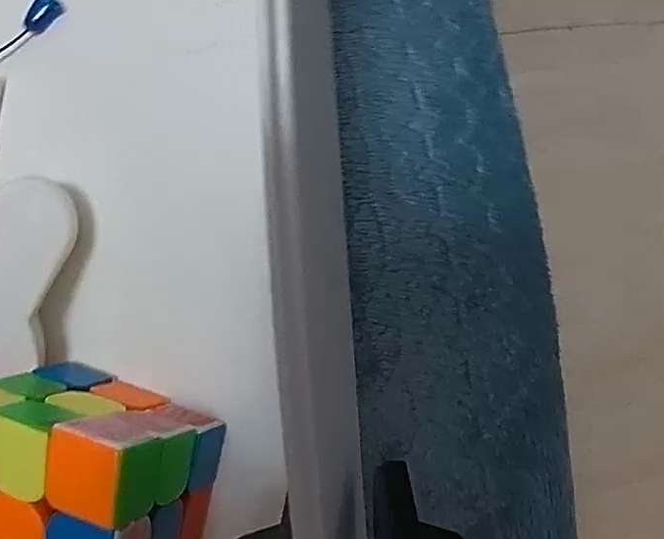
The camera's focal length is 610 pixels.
How far away from the viewer does the surface at 320,524 sit? -> Seen from the camera, the surface at 320,524 lies at a depth of 85 mm.
Need the closer of the surface at 566,74 and the surface at 59,521 to the camera. -> For the surface at 566,74 versus the surface at 59,521, closer to the camera is the surface at 59,521.
Compute the norm of the vector from the surface at 203,532 to the surface at 534,69. -> The vector from the surface at 203,532 to the surface at 534,69 has a length of 821 mm.
camera to the surface at 225,155 distance pls -> The surface at 225,155 lies at roughly 163 mm from the camera.
Out of the surface at 203,532 and the surface at 573,261, which is closer in? -> Depth-wise, of the surface at 203,532 and the surface at 573,261, the nearer is the surface at 203,532.
What's the depth of the surface at 534,69 in this frame? -> The distance from the camera to the surface at 534,69 comes out to 812 mm.
